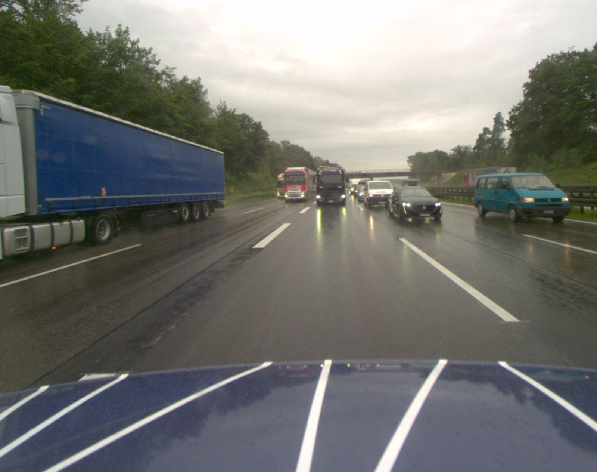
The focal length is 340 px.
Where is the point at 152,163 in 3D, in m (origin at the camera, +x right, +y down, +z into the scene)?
(-5.41, -2.81, 13.17)

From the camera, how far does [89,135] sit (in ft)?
32.4

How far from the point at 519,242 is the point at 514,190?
2.32 m

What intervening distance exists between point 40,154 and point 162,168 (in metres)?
5.59

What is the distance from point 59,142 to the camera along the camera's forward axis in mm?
8937

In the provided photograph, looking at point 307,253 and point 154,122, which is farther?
point 154,122

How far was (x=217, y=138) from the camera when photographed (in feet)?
163

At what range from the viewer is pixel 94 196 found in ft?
33.6

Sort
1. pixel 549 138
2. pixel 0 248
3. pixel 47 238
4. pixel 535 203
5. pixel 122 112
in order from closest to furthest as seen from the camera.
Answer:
1. pixel 0 248
2. pixel 47 238
3. pixel 535 203
4. pixel 122 112
5. pixel 549 138

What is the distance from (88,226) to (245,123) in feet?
199

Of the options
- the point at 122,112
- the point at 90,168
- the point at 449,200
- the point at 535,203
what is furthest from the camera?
the point at 122,112

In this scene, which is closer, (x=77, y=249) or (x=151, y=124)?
(x=77, y=249)

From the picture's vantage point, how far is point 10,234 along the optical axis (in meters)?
8.03

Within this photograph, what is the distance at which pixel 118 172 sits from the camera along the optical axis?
11171 mm

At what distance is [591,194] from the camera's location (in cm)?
1257

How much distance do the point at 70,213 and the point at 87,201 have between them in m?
0.64

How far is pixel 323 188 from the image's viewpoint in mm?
27662

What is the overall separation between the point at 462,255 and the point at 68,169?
10.0 meters

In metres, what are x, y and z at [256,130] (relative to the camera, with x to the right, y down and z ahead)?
(-8.55, -22.61, 71.15)

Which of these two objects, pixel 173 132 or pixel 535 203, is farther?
pixel 173 132

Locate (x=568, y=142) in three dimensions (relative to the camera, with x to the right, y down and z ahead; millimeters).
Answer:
(51727, -17709, 58607)

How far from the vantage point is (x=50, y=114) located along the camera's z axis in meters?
8.53

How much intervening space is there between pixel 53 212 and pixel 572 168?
6525cm
